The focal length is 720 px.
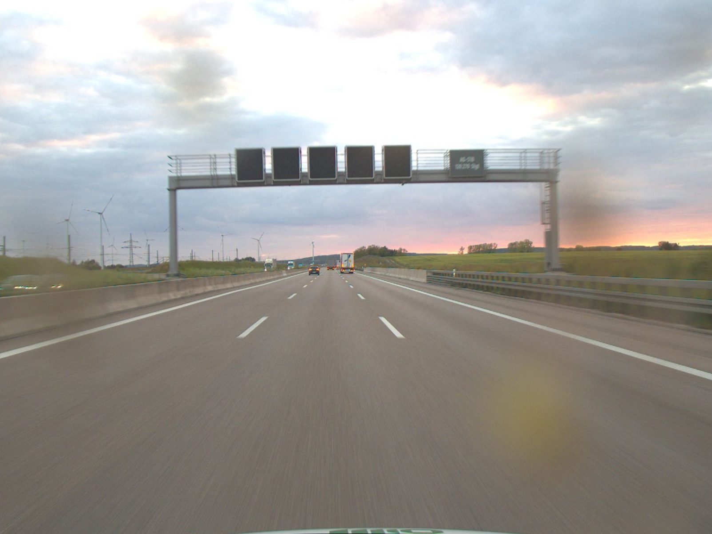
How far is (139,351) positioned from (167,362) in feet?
5.81

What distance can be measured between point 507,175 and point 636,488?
32618mm

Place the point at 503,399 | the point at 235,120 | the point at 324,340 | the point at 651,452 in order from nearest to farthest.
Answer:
the point at 651,452 → the point at 503,399 → the point at 324,340 → the point at 235,120

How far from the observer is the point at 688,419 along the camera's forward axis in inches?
304

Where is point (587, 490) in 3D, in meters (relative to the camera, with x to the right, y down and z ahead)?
(1.69, 1.55, 5.26)

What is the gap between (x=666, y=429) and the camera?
23.7ft

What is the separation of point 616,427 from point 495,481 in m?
2.45

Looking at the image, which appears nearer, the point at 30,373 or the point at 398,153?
the point at 30,373

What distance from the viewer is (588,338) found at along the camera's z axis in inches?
654

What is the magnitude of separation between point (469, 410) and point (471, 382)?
2.09 metres

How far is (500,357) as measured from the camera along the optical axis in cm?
1319

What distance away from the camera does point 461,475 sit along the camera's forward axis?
5.59m

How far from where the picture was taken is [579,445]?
6.53m

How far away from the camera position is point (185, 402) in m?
8.60

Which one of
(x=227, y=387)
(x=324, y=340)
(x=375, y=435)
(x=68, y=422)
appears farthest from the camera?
(x=324, y=340)

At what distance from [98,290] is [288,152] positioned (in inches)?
628

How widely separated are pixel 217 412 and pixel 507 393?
3.81m

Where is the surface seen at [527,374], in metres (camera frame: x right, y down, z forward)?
(2.63, 1.56, 11.04)

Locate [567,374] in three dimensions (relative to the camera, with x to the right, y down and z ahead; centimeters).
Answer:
(324, 156, 1105)

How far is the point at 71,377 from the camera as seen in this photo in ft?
35.4

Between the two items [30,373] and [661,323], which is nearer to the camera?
[30,373]

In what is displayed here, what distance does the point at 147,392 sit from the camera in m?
9.38
